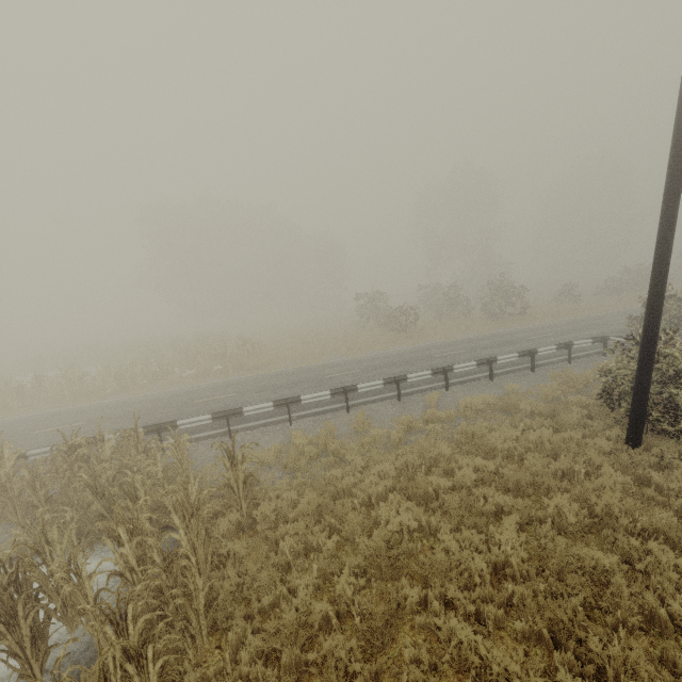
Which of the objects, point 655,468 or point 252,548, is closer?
point 252,548

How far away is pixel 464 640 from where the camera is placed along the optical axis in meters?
4.02

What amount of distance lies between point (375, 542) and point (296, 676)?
1.90m

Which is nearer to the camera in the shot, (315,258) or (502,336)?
(502,336)

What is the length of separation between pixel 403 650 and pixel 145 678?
3.06 meters

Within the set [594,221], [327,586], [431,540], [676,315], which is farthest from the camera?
[594,221]

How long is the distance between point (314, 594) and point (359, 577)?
32.2 inches

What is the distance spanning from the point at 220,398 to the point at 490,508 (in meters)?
11.6

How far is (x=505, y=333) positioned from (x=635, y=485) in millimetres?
15542

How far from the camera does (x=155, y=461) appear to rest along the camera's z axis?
773 centimetres

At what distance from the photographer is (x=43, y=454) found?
995 centimetres

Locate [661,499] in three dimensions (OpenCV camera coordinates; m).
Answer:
(5.98, 2.96, 6.37)

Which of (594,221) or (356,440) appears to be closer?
(356,440)

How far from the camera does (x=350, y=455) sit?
8805mm

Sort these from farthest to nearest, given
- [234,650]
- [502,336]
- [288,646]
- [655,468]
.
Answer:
[502,336], [655,468], [234,650], [288,646]

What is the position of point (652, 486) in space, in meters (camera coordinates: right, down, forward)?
(5.94, 2.77, 6.50)

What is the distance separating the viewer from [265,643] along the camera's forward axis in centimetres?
448

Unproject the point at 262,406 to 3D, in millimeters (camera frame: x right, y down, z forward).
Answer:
(-2631, 2201, 11453)

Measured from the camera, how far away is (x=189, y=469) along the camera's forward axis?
28.1ft

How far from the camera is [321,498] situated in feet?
22.3
